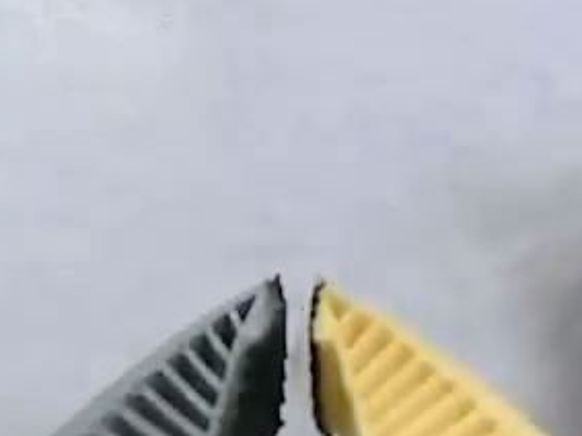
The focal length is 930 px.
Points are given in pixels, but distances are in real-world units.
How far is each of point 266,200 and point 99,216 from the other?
52 mm

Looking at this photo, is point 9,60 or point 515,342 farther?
point 9,60

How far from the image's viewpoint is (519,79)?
0.302 metres

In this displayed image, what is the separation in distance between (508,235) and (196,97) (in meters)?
0.123

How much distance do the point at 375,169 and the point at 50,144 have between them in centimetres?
11.2

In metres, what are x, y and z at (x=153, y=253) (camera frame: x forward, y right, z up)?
(0.276, -0.040, -0.010)

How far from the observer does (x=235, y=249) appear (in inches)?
10.69

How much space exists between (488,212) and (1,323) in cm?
14.1

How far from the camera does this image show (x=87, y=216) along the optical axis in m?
0.291

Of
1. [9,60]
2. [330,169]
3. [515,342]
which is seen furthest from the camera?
[9,60]

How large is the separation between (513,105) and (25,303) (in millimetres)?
160

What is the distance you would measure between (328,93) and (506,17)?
7.2cm

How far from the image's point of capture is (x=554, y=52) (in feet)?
1.010

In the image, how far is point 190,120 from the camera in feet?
1.031

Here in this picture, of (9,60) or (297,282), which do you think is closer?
(297,282)

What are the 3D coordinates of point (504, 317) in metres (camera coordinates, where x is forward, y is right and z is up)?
(0.240, 0.056, -0.026)

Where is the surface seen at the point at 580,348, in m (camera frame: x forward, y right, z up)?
(0.230, 0.072, -0.033)

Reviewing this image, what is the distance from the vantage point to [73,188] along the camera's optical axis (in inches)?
11.84

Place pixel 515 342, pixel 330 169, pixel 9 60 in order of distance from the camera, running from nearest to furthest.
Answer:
pixel 515 342 < pixel 330 169 < pixel 9 60

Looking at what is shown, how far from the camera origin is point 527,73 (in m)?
0.303

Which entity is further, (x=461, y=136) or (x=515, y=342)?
(x=461, y=136)

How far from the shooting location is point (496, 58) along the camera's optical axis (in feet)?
1.021

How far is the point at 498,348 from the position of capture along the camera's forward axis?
0.234 metres
